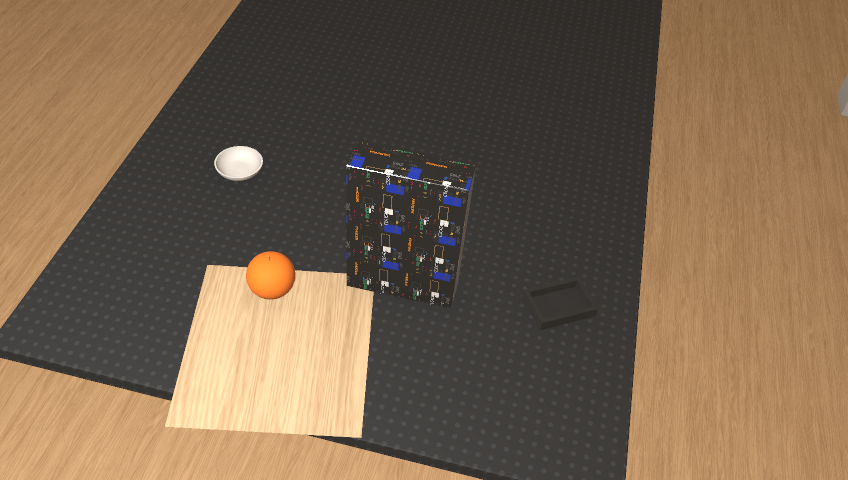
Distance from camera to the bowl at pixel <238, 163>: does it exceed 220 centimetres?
no
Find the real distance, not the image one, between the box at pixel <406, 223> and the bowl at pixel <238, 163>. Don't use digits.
forty-seven centimetres
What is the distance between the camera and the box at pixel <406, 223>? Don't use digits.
one hundred twenty-six centimetres
